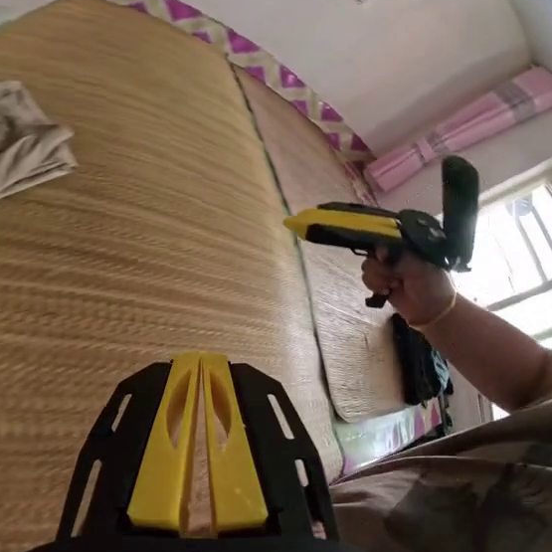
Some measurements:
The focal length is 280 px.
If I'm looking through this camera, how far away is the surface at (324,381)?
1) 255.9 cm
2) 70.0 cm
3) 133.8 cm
2
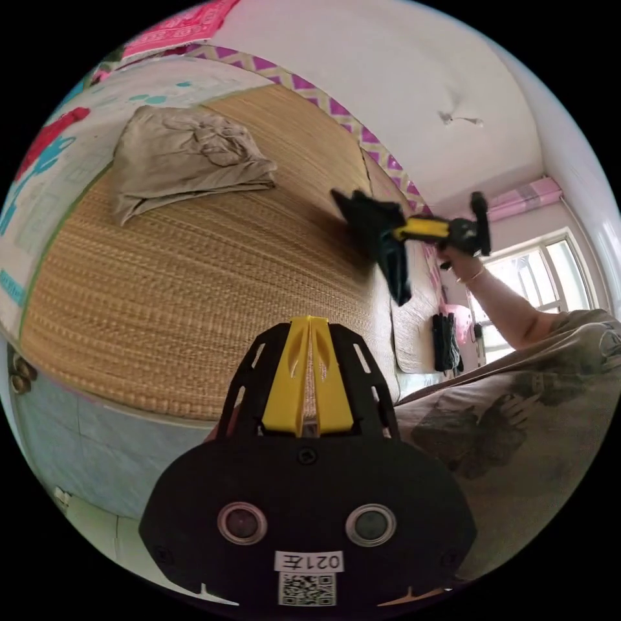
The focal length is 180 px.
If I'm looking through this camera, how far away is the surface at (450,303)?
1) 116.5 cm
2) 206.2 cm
2
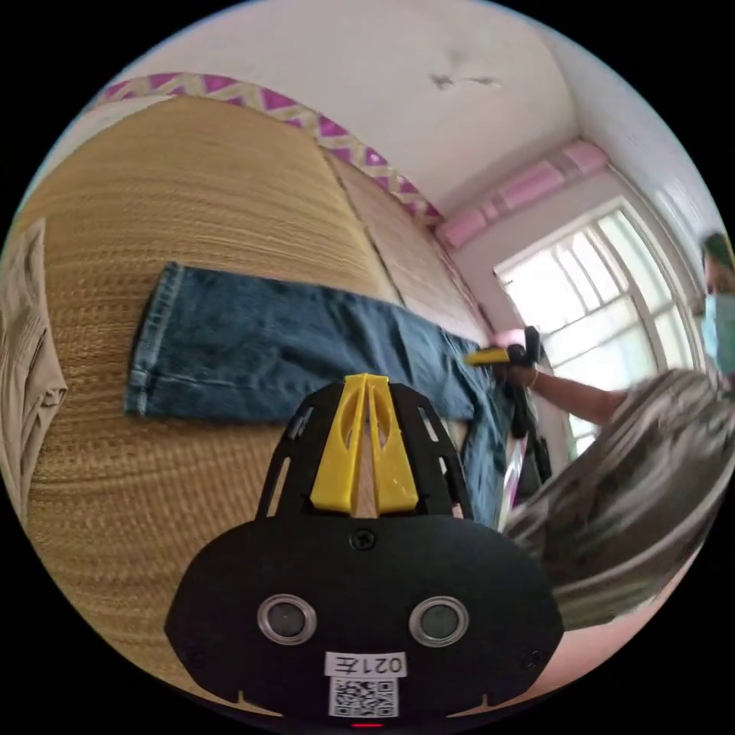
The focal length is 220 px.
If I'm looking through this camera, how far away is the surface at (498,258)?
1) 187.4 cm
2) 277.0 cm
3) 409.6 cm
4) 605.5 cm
1
